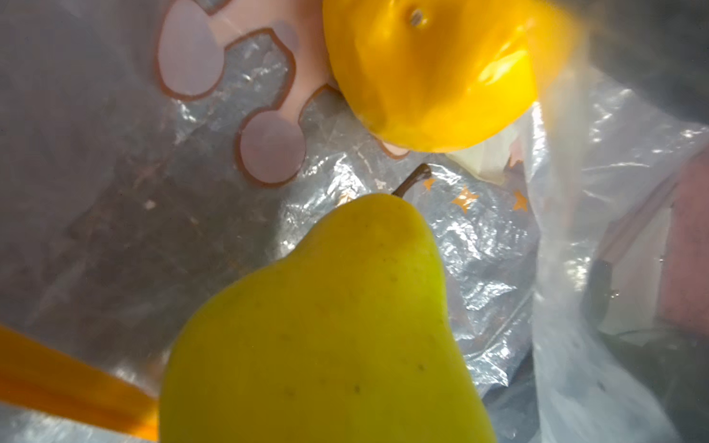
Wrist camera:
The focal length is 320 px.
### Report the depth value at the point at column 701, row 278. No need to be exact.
Close to 49 centimeters.

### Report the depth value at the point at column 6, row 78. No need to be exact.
Close to 7 centimeters.

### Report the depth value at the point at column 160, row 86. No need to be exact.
Close to 9 centimeters.

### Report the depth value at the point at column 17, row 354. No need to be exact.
Close to 8 centimeters.

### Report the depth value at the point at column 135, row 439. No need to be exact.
Close to 10 centimeters.

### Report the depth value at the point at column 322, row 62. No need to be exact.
Close to 12 centimeters.

